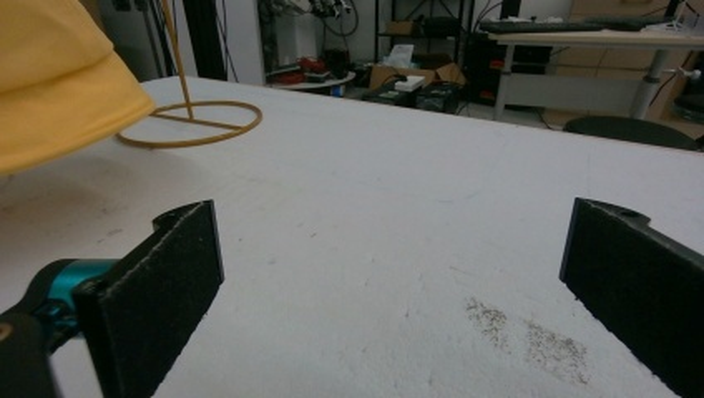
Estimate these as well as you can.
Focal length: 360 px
1. please estimate depth for pixel [616, 29]
A: 248in
B: 86in
C: 51in
D: 146in
C
2. Estimate the distance that separates pixel [216, 83] and pixel [517, 382].
A: 41in
B: 24in
C: 69in
D: 14in
B
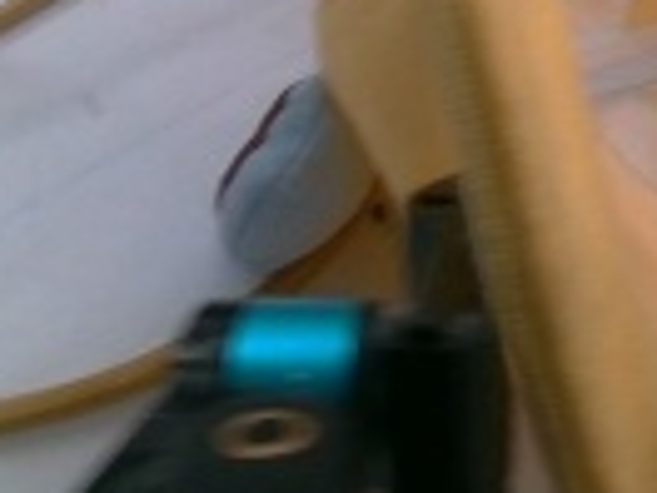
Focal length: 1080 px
3. please estimate depth for pixel [271, 465]
A: 4in
B: 7in
C: 12in
D: 3in
D
4. Estimate the distance that separates pixel [271, 465] and pixel [52, 62].
A: 6in
B: 4in
A
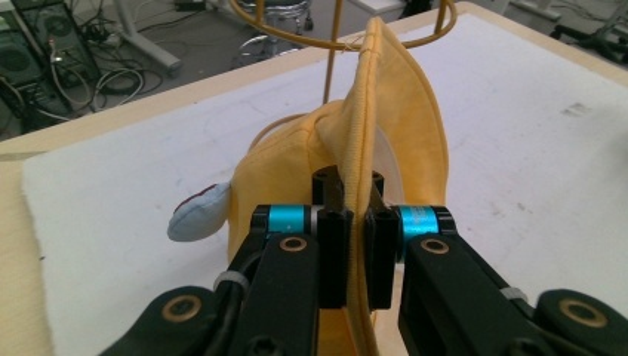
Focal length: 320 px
5. please estimate depth for pixel [307, 141]
A: 6in
B: 10in
A
6. Estimate the distance that separates pixel [588, 82] and pixel [520, 15].
A: 91in
B: 549in
C: 301in
D: 166in
A
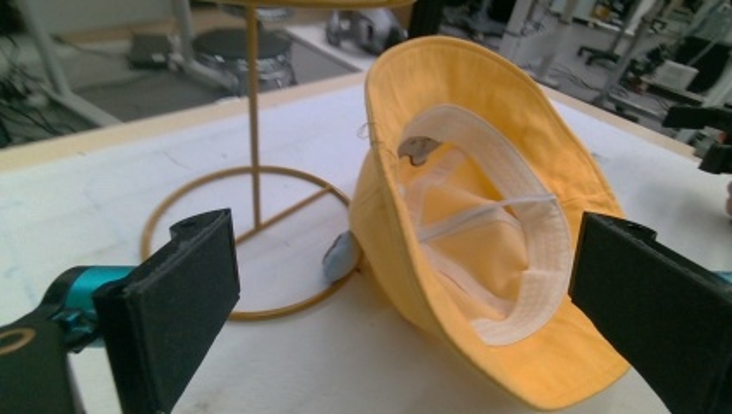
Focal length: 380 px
7. please estimate depth for pixel [468, 261]
A: 11in
B: 22in
C: 16in
A
8. Estimate the distance that separates pixel [468, 261] and pixel [315, 104].
A: 5in
B: 24in
C: 50in
D: 11in
D
